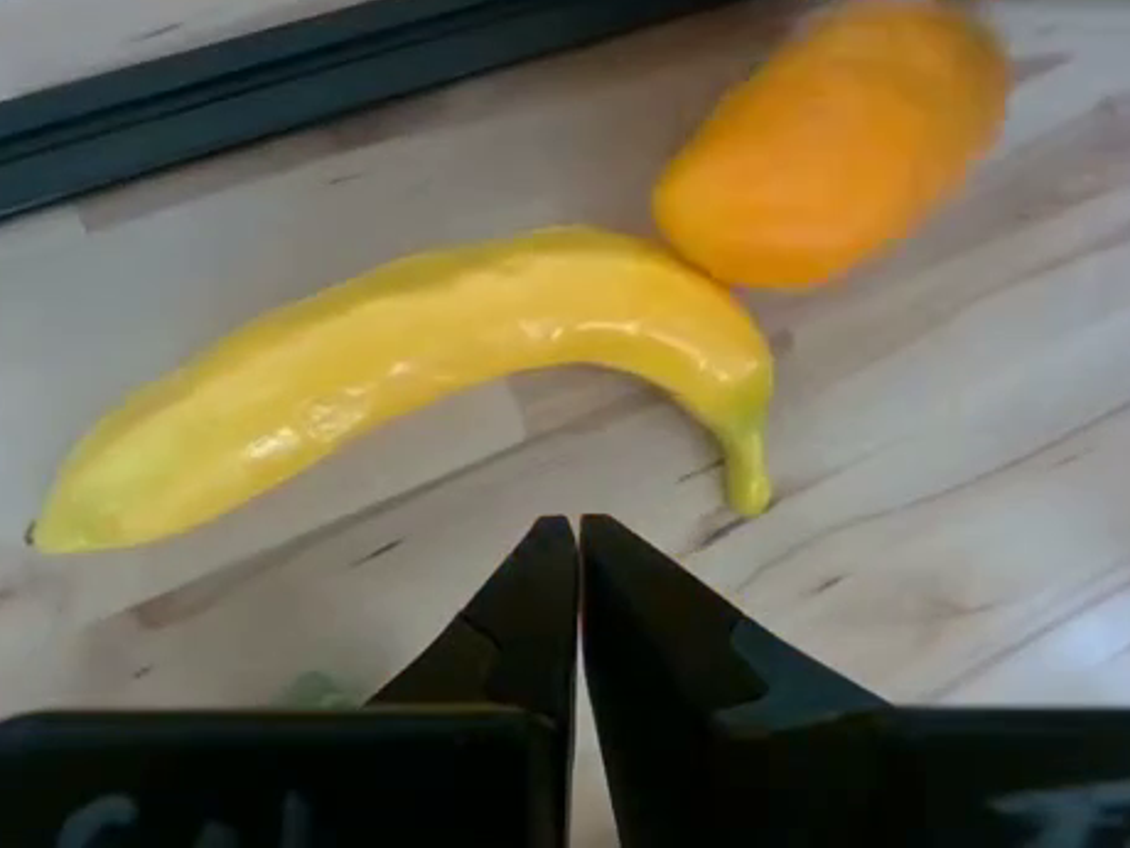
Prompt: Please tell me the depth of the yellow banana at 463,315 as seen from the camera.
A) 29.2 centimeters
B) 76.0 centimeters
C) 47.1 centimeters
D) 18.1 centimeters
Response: D

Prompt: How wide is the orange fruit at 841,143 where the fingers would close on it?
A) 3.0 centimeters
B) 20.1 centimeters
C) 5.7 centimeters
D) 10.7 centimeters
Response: C

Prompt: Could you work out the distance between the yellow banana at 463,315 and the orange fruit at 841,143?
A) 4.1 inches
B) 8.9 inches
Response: A

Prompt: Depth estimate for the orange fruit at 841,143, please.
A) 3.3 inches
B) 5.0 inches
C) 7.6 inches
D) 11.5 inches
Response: C

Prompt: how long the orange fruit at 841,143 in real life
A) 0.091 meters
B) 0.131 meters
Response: A

